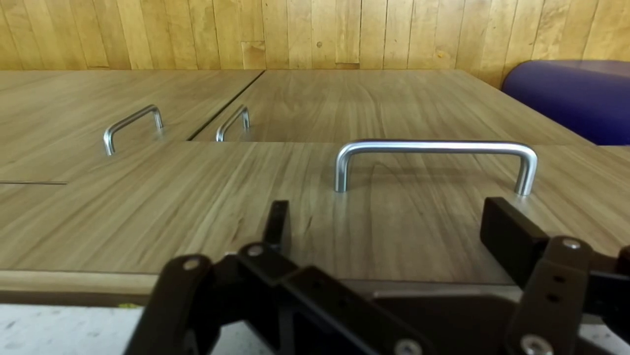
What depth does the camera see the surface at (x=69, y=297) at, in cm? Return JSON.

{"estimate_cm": 15.6}

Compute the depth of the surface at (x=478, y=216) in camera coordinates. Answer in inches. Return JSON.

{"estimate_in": 7.6}

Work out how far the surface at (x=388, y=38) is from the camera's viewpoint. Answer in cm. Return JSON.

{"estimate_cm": 82.5}

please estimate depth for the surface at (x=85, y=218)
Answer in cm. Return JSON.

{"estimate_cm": 20.2}

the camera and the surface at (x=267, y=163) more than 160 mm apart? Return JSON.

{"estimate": true}

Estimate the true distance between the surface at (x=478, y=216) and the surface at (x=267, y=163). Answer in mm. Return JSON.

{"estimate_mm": 145}

